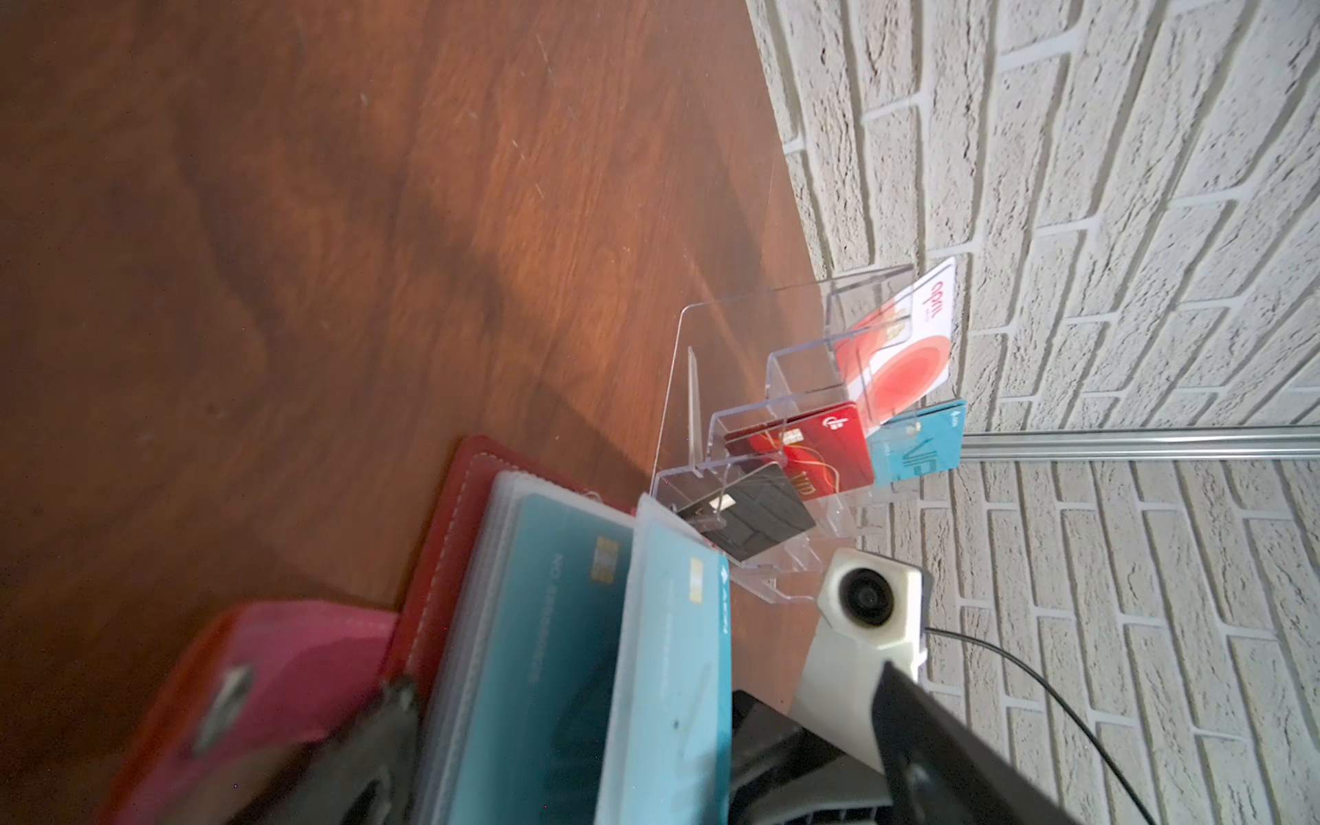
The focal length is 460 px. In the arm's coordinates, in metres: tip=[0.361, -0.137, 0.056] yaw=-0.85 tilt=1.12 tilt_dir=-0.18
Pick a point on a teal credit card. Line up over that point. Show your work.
Teal credit card: pixel (671, 714)
Spot straight below the gripper: (643, 697)
Offset right in the picture ≈ 0.007 m
Offset up in the picture ≈ -0.005 m
Picture right, in the arm's axes = (cos(yaw), sin(yaw)) = (cos(-0.85), sin(-0.85)) = (0.660, -0.751)
Picture up, in the arm's axes = (-sin(yaw), cos(yaw)) = (0.751, 0.660)
Move = offset right · picture right + offset up · picture up = 0.007 · (0.660, -0.751) + (-0.005) · (0.751, 0.660) = (0.001, -0.009) m
Goal = tip + move = (0.361, -0.137) + (0.001, -0.009) = (0.362, -0.146) m
Length of the move = √(0.001² + (-0.009)²) = 0.009 m
Lined up before moving (within 0.02 m)? 0.009 < 0.02, so yes
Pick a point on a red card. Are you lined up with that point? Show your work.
Red card: pixel (822, 439)
Spot straight below the gripper: (643, 697)
Offset right in the picture ≈ 0.123 m
Offset up in the picture ≈ 0.060 m
Picture right, in the arm's axes = (cos(yaw), sin(yaw)) = (cos(-0.85), sin(-0.85)) = (0.660, -0.751)
Picture up, in the arm's axes = (-sin(yaw), cos(yaw)) = (0.751, 0.660)
Move = offset right · picture right + offset up · picture up = 0.123 · (0.660, -0.751) + 0.060 · (0.751, 0.660) = (0.126, -0.053) m
Goal = tip + move = (0.361, -0.137) + (0.126, -0.053) = (0.487, -0.190) m
Length of the move = √(0.126² + (-0.053)²) = 0.137 m
Lined up (within 0.02 m)? 0.137 ≥ 0.02, so no
